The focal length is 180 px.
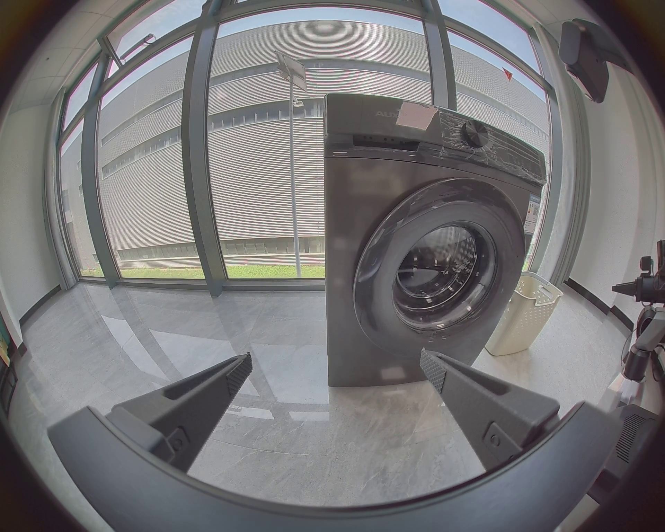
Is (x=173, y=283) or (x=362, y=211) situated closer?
(x=362, y=211)

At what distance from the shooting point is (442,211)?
32.4 cm

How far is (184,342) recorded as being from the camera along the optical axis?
2.368 ft

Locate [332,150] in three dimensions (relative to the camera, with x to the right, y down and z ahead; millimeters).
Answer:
(1, -197, 275)

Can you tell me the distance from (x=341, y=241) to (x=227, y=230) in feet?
3.447

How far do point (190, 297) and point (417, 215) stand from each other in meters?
1.457

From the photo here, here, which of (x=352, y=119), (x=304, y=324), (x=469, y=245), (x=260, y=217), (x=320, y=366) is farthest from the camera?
(x=260, y=217)

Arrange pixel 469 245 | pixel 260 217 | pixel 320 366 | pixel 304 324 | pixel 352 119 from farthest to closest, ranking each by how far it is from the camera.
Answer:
1. pixel 260 217
2. pixel 304 324
3. pixel 320 366
4. pixel 469 245
5. pixel 352 119

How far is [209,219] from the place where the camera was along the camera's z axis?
39.36 inches

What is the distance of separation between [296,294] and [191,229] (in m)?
0.887

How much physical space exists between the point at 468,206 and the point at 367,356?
47.3 centimetres

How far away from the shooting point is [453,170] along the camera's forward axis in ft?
0.914

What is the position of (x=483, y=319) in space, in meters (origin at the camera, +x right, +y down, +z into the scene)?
(0.476, 0.169, 0.446)

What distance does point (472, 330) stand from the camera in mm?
466

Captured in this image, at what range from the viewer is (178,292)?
1.136m

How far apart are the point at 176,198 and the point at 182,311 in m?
0.772

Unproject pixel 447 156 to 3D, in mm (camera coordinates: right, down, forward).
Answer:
(216, -203, 266)

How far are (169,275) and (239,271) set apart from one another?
0.713m

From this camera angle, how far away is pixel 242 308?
39.68 inches

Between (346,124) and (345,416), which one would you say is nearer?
(346,124)

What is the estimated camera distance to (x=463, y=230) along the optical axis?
0.361 metres

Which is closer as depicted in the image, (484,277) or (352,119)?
(352,119)

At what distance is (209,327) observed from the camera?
839 mm
